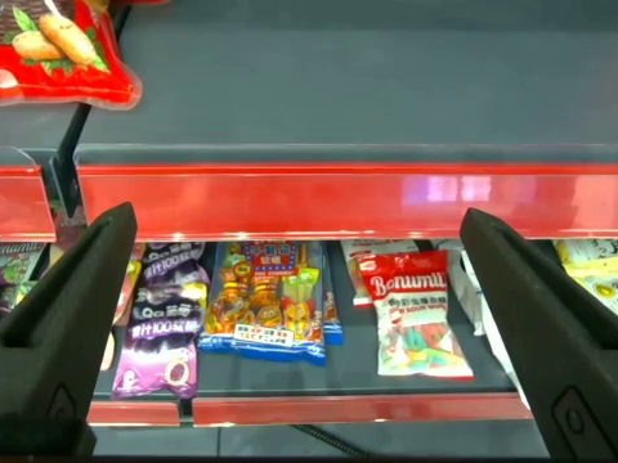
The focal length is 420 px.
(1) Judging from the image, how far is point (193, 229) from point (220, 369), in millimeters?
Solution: 355 millimeters
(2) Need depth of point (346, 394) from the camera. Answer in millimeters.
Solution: 518 millimeters
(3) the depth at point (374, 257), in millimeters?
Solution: 614 millimeters
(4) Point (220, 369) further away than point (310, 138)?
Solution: yes
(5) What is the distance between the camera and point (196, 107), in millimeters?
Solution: 218 millimeters
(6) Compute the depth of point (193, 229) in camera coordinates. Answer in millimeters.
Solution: 210 millimeters
